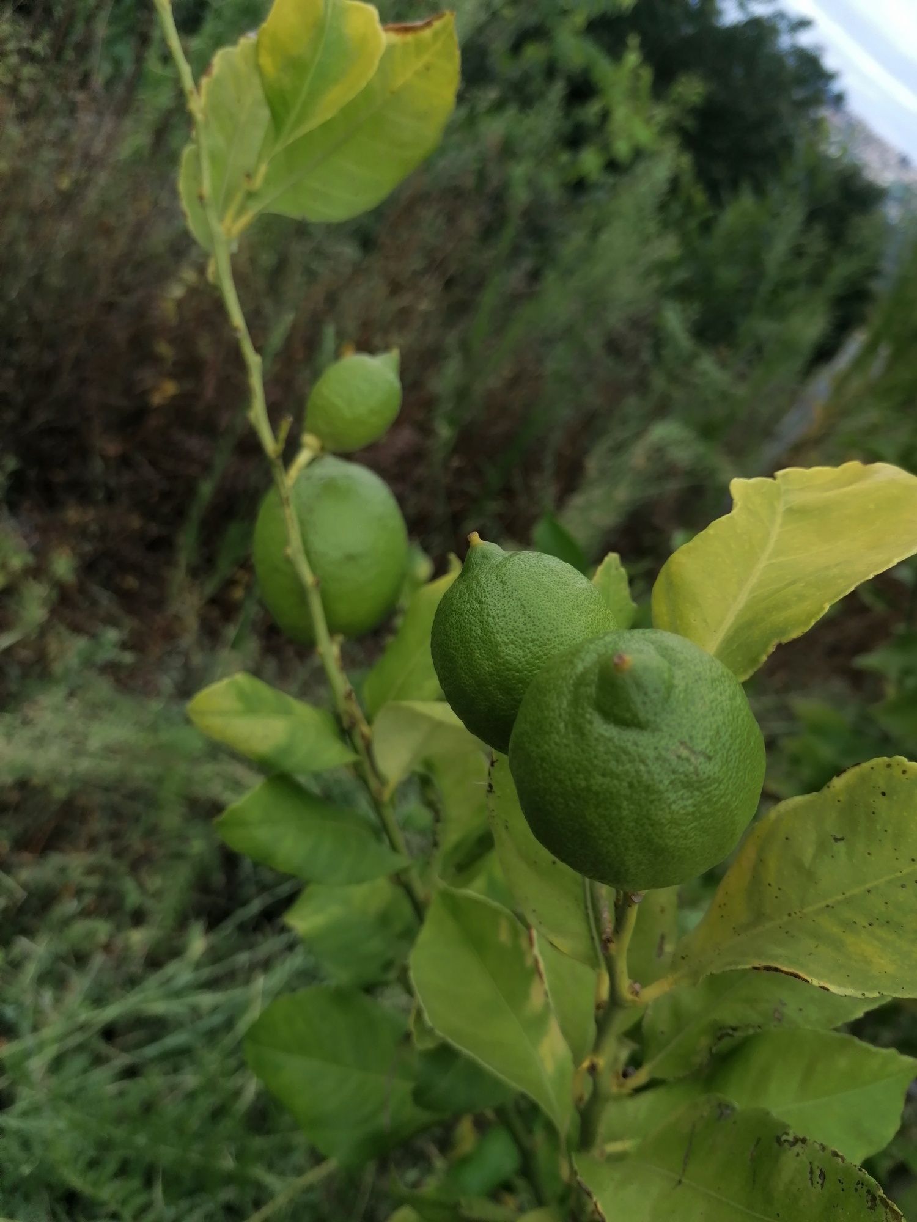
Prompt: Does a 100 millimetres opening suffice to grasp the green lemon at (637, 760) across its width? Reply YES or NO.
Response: YES

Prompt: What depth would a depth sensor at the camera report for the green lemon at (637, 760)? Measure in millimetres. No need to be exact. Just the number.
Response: 240

